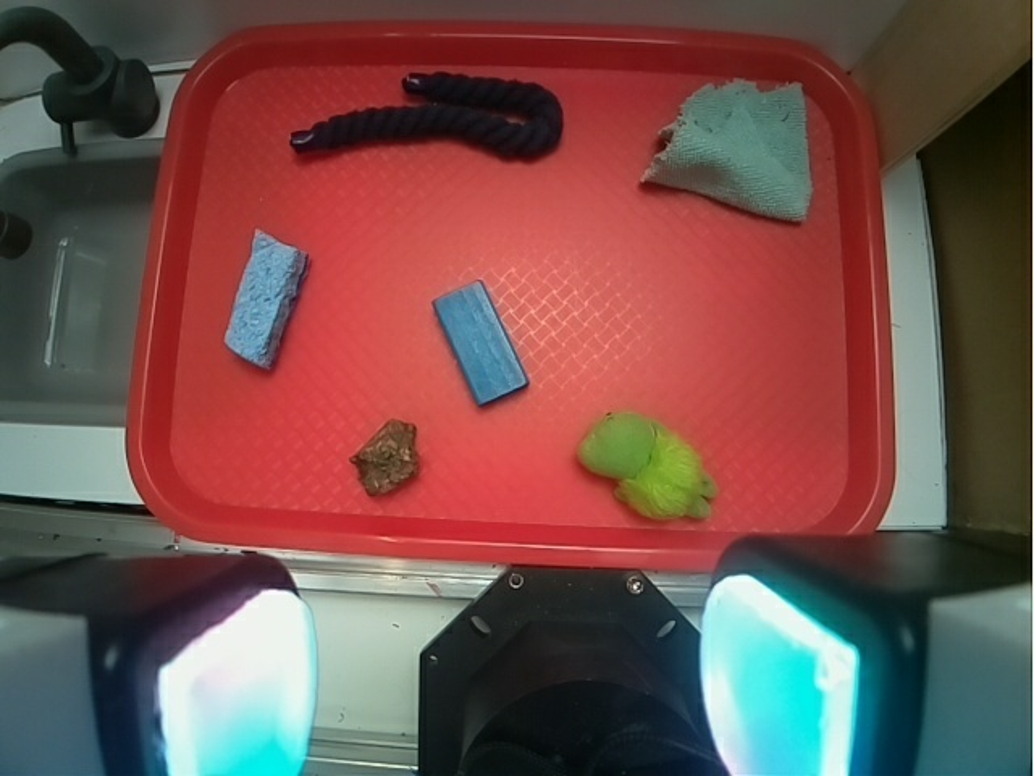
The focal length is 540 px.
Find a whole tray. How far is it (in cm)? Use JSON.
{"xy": [533, 274], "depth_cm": 30.1}
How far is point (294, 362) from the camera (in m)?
0.303
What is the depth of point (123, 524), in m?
0.300
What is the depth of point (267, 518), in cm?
29.2
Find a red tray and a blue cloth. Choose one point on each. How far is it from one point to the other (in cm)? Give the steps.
Red tray: at (533, 501), depth ≈ 28.9 cm
Blue cloth: at (740, 146), depth ≈ 29.1 cm
Gap across the image ≈ 23.0 cm
Depth gap = 29.1 − 28.9 = 0.2 cm
Total distance = √(gap across the image² + depth gap²) = √(23.0² + 0.2²) = 23.0 cm
